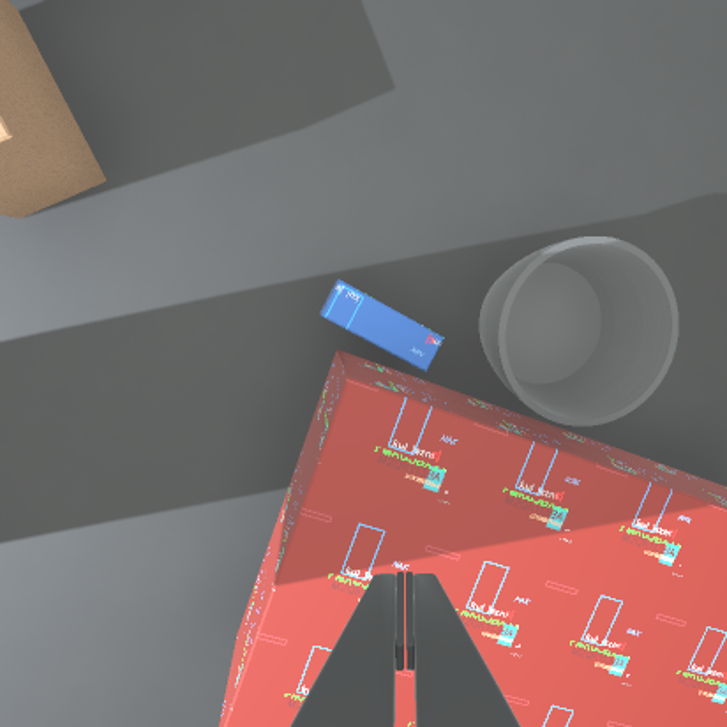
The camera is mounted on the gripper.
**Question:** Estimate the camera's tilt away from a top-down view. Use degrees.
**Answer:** 9

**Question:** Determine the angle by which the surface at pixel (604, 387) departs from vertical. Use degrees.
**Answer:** 7

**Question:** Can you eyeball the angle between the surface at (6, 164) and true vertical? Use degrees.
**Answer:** 0

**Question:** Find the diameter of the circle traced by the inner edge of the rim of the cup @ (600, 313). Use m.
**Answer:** 0.071

